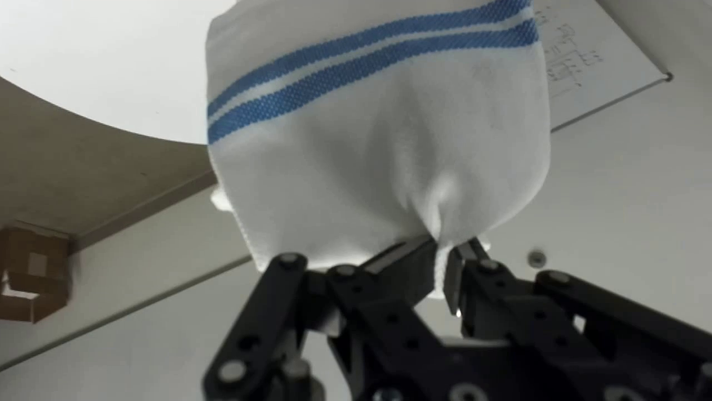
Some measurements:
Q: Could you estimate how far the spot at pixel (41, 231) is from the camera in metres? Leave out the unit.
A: 2.13
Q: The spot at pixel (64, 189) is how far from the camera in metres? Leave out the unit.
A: 1.91
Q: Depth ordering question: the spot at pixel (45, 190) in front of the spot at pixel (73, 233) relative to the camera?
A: Yes.
